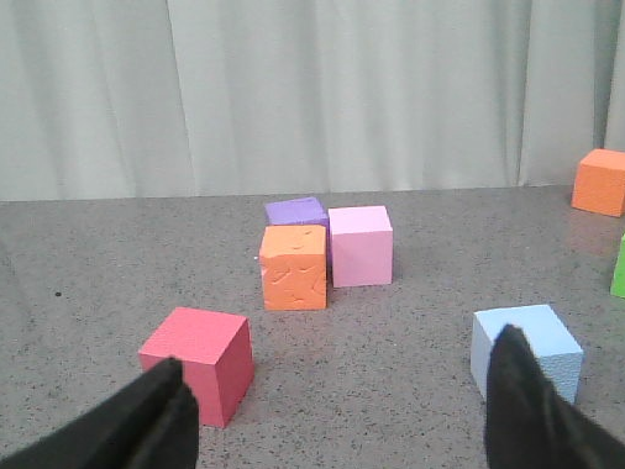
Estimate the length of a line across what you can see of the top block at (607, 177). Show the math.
Physical span ≈ 7.9 cm
Endpoints: (601, 212), (613, 150)
Span in pixels = √((613 - 601)² + (212 - 150)²) = 63 px
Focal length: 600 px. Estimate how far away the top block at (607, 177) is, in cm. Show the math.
Distance from the camera = focal length × physical span / span in pixels = 600 × 7.9 / 63 = 75.2 cm
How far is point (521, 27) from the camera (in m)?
0.74
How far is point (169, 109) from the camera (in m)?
0.78
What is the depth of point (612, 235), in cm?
69.7
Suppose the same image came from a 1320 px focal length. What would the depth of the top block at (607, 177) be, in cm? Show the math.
Distance from the camera = focal length × physical span / span in pixels = 1320 × 7.9 / 63 = 165.5 cm
